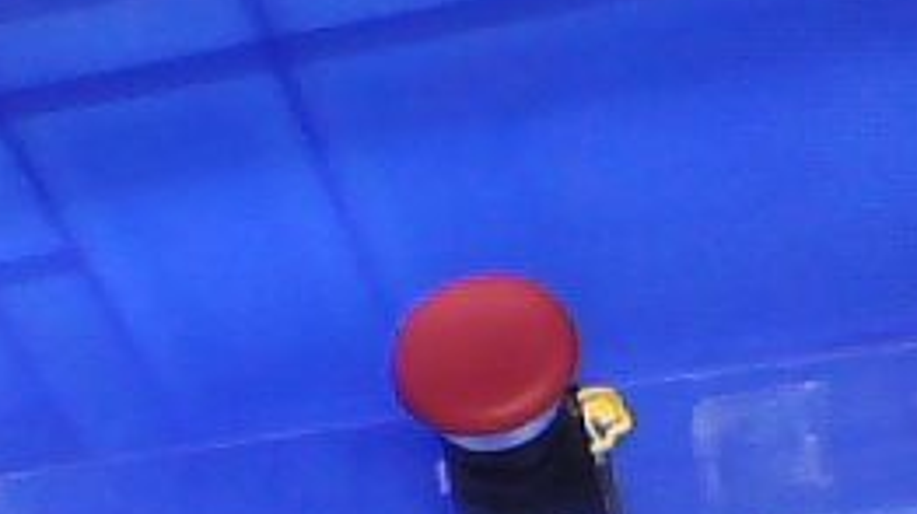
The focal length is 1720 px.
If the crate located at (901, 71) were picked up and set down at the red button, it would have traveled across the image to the left.
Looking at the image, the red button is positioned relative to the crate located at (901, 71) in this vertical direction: down.
